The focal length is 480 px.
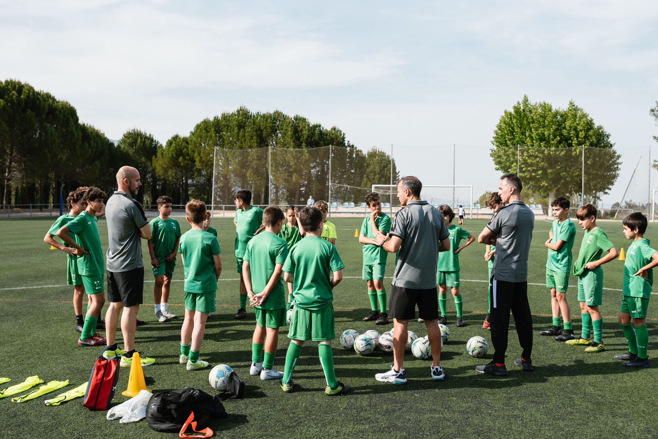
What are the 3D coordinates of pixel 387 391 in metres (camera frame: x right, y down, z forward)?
(0.57, 1.67, 4.66)

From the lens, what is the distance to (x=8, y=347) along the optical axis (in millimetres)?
5988

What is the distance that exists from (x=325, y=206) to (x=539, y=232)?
824 inches

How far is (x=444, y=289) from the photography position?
7.36 metres

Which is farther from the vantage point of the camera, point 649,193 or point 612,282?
point 649,193

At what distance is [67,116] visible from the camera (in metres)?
48.0

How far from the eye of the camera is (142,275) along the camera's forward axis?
538cm

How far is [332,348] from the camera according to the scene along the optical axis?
20.2 ft

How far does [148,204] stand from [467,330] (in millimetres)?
63095

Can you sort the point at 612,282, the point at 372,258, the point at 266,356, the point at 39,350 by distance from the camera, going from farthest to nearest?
1. the point at 612,282
2. the point at 372,258
3. the point at 39,350
4. the point at 266,356

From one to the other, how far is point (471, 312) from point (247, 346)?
3.93 metres

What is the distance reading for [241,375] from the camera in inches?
201

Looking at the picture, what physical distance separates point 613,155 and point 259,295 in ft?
133

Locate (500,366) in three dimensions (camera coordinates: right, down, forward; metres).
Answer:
(1.80, 1.54, 5.02)

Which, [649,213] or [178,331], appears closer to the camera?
[178,331]

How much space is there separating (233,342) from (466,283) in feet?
20.2

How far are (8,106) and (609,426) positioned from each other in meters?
49.2

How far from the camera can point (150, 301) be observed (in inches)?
351

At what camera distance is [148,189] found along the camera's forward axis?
6935 cm

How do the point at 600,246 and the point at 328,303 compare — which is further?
the point at 600,246

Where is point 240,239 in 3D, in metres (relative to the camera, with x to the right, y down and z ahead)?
(-1.39, 0.32, 7.55)

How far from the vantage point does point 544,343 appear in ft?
20.3

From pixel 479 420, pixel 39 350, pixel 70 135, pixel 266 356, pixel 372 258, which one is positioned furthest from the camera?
pixel 70 135
